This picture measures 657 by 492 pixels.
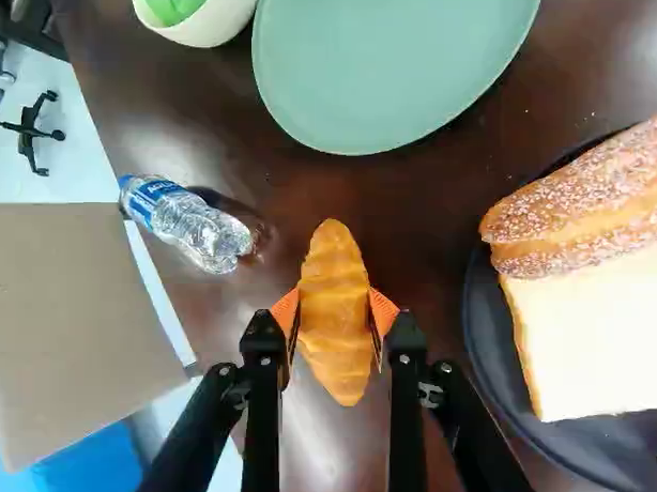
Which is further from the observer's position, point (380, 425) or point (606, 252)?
point (380, 425)

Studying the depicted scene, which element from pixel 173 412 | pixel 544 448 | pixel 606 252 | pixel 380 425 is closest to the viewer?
pixel 606 252

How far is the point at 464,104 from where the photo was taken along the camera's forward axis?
196mm

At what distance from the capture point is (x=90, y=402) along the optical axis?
1.406 feet

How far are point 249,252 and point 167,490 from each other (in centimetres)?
23.2

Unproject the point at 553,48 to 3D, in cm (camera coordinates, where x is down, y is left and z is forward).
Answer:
(-14.7, -16.7, 18.6)

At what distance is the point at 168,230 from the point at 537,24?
37.0 centimetres

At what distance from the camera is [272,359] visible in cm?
12.2

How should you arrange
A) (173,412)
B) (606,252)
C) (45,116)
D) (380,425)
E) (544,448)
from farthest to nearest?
(45,116) → (173,412) → (380,425) → (544,448) → (606,252)

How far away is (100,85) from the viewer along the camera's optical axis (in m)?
0.417

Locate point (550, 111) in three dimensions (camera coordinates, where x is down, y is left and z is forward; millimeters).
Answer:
(-100, -165, 187)

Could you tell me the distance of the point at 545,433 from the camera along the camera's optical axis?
174mm

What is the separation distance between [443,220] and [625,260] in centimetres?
11.3

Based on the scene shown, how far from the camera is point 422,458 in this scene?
82 mm

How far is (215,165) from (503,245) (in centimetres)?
31.0

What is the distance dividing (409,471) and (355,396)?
0.107 meters

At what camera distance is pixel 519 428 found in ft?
0.577

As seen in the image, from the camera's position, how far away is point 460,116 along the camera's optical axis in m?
0.212

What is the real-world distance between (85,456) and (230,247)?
1978 millimetres

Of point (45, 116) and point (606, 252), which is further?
point (45, 116)

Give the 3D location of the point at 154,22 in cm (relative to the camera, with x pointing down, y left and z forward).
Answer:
(-23.3, 18.1, 27.4)

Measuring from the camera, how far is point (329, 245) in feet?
0.576
